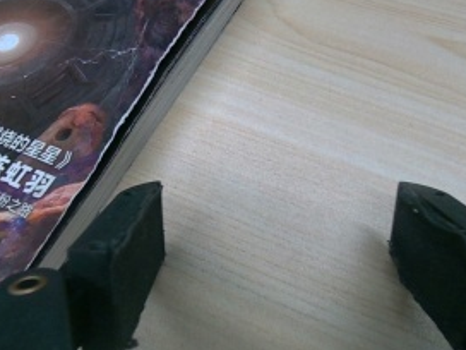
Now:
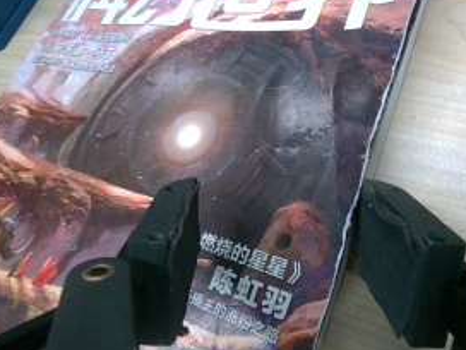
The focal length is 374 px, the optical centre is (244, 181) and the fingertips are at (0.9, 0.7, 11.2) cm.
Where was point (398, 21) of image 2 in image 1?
out of view
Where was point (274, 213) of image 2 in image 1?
[63, 112]
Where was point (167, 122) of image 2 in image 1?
out of view
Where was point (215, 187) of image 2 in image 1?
[16, 88]
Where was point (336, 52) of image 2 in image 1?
out of view
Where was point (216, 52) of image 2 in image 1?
out of view
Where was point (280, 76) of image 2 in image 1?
[108, 6]
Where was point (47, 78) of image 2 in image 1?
out of view
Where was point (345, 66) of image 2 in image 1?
[163, 6]
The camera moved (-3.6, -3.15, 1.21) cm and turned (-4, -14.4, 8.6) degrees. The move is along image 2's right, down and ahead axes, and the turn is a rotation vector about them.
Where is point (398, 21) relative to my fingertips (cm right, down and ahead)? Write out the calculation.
Same point in image 1: out of view, so can't triangulate
Estimated depth ≈ 11.2 cm
Right of the camera = (x - centre x) * depth / focal length = (398 - 244) * 11.2 / 374 = 4.6 cm
Down from the camera = (y - centre y) * depth / focal length = (21 - 181) * 11.2 / 374 = -4.8 cm
From the fingertips = (right, down, depth) - fingertips = (4.6, -4.8, 11.2) - (0.9, 0.7, 11.2) = (3.7, -5.5, 0.0) cm
Would closing now pinch that exact spot? no
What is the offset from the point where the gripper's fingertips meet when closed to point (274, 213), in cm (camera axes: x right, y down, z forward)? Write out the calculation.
Same point in image 1: (63, 112)
Lens distortion: small
With the camera's turn undone = (63, 112) rotated by (4, 14.4, -8.6) degrees = (157, 111)
Shift in x = 157 - 274 = -117 px
Pixels from centre = 157 - 244 = -87 px
Depth = (focal length * move right - pixels from centre * move ahead) / shift = (374 * (-3.6) - (-87) * 1.21) / (-117) = (-1346.4 - (-105.27)) / (-117) = -1241.13 / (-117) = 10.6 cm
Right of the camera = (x - centre x) * depth / focal length = (274 - 244) * 10.6 / 374 = 0.9 cm
Down from the camera = (y - centre y) * depth / focal length = (213 - 181) * 10.6 / 374 = 0.9 cm
From the fingertips = (right, down, depth) - fingertips = (0.9, 0.9, 10.6) - (0.9, 0.7, 11.2) = (0.0, 0.2, -0.6) cm
Would closing now pinch that exact spot? yes
